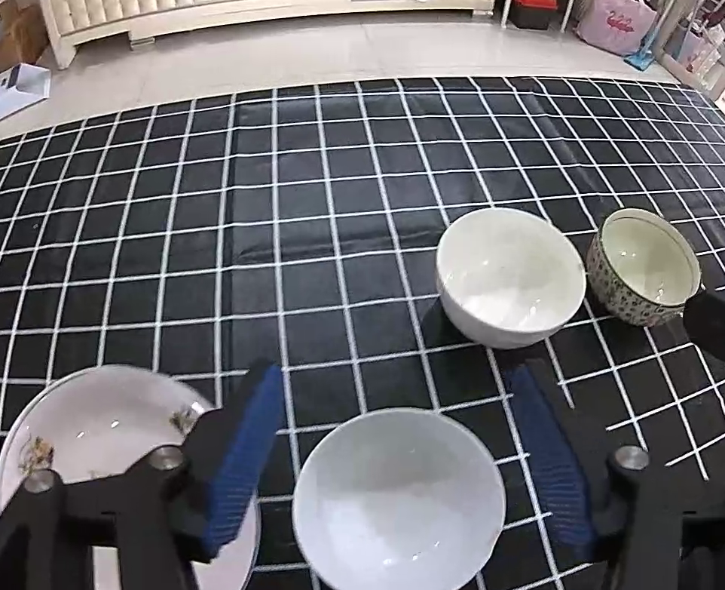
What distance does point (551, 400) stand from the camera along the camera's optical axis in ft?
0.308

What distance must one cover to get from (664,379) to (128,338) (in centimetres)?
43.8

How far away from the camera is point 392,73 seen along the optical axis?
1296mm

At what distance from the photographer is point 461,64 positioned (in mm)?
1349

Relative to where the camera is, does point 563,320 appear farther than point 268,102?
No

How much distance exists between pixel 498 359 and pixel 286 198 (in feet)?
0.770

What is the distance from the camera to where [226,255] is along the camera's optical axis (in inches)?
14.94

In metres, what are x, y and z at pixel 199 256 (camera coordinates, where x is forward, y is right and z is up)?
(0.378, -0.140, 0.031)

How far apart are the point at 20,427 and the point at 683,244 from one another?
0.537 meters

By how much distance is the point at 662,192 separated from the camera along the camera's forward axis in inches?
17.57

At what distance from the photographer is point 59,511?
0.205 feet

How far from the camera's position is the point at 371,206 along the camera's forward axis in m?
0.414

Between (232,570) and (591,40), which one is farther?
(591,40)

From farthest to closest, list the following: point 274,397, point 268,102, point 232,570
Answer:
point 268,102 → point 232,570 → point 274,397

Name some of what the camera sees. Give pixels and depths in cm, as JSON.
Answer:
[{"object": "checked tablecloth", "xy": [314, 192], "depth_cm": 42.2}, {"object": "stacked floral plates", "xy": [103, 425], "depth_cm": 26.7}, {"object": "patterned bowl", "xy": [643, 276], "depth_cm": 37.1}]

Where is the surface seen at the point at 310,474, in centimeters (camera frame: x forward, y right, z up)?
(24.4, -3.0, -10.1)

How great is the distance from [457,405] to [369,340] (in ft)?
0.262

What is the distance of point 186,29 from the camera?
135.0cm
